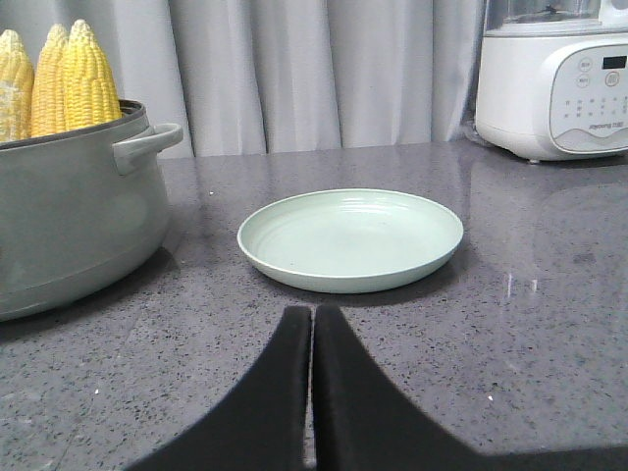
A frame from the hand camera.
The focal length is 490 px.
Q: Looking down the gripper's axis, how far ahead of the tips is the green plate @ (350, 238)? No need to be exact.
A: 32 centimeters
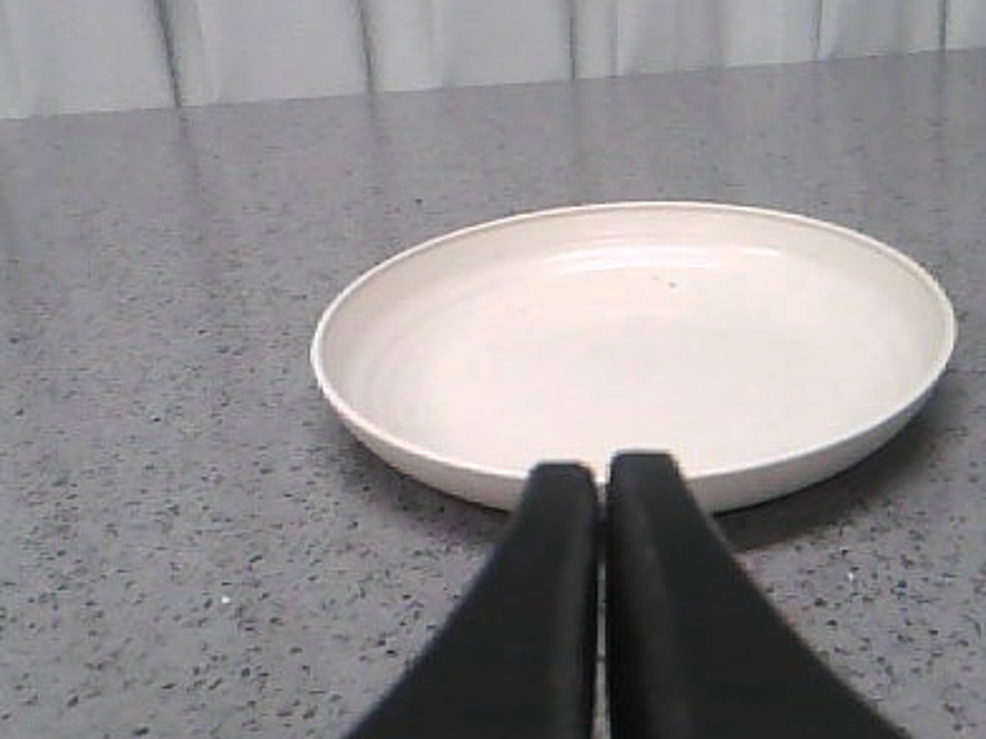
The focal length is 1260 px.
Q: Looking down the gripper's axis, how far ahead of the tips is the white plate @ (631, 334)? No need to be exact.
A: 28 centimeters
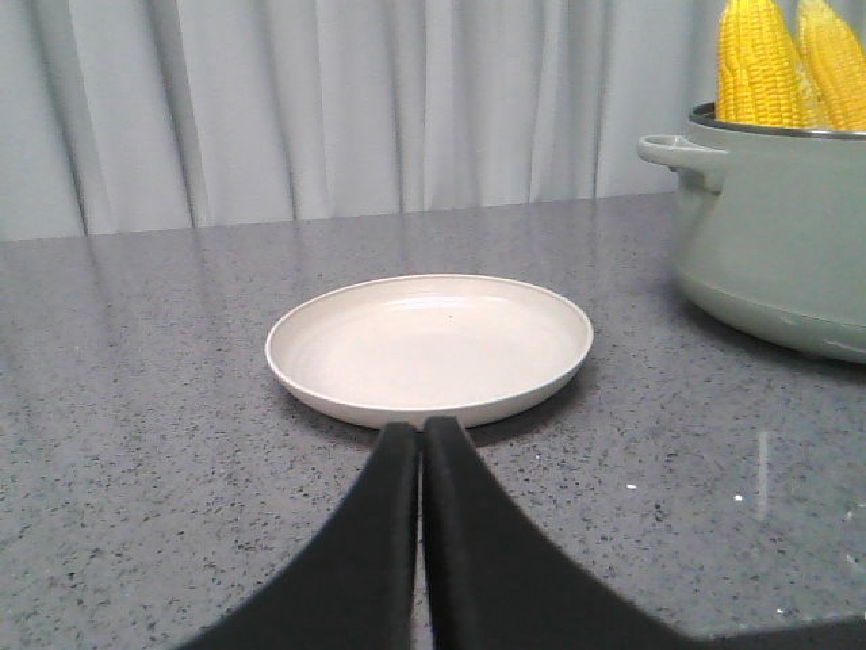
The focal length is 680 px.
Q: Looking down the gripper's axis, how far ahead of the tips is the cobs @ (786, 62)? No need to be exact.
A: 35 centimeters
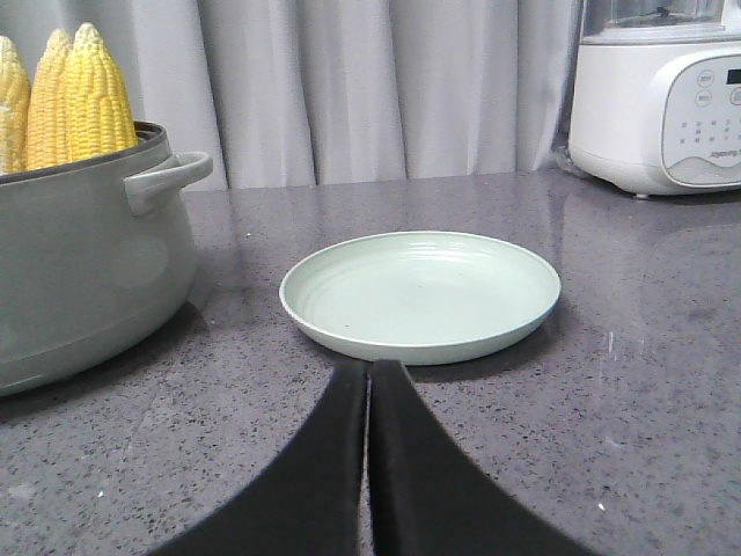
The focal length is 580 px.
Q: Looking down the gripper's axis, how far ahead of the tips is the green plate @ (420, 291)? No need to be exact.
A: 30 centimeters
